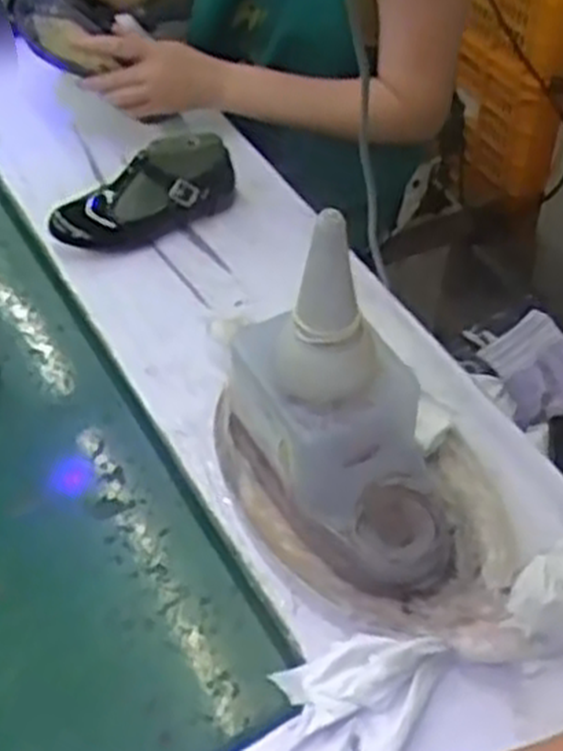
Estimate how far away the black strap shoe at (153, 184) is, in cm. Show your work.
Opposite edges: (50, 232), (230, 155)
True span across the view ≈ 19.2 cm
Span in the image = √((230 − 50)² + (232 − 155)²) = 196 px
Focal length ≈ 960 px
Distance from the camera = focal length × true span ÷ span in the image = 960 × 19.2 ÷ 196 = 94.0 cm
